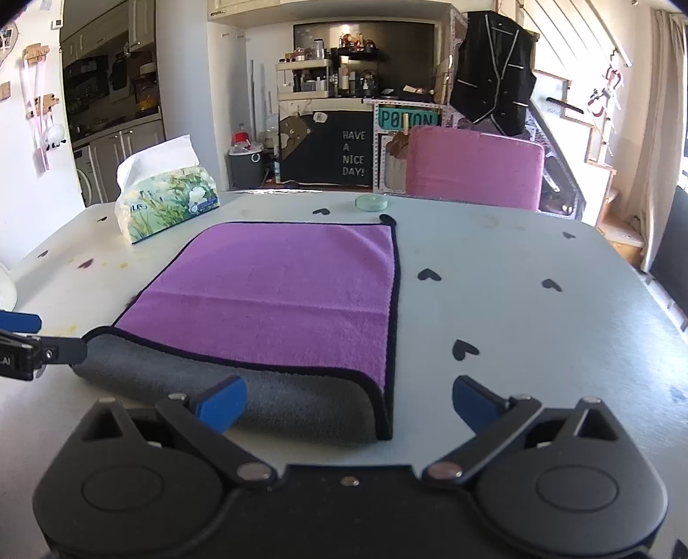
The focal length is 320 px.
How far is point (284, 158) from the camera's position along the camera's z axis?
2006mm

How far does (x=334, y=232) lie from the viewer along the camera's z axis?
0.433 m

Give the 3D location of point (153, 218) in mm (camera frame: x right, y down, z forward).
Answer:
(-307, -101, 451)

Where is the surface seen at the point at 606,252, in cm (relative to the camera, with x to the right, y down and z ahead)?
(44.5, -5.5, 41.6)

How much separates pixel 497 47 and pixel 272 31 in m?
1.536

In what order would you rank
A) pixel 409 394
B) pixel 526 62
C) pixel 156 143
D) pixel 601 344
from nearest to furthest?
pixel 409 394, pixel 601 344, pixel 526 62, pixel 156 143

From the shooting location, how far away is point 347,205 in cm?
52.8

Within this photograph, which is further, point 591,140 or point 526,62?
point 591,140

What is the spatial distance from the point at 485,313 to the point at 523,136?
5.709 ft

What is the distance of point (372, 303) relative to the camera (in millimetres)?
314

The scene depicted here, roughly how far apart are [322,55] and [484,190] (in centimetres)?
124.4

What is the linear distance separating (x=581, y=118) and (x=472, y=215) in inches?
68.32

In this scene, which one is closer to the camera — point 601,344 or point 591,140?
point 601,344

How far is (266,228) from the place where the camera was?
454 millimetres

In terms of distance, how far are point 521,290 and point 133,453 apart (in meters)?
0.376

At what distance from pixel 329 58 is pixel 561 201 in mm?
1728

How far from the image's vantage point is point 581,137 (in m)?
1.450

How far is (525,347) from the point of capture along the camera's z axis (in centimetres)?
26.2

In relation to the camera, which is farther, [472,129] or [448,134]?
[472,129]

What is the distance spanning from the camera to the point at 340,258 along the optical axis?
15.01 inches

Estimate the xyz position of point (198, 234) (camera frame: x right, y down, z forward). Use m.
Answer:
(-0.219, -0.070, 0.451)

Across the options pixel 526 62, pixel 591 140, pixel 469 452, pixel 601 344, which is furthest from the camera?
pixel 591 140

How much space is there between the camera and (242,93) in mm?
2027
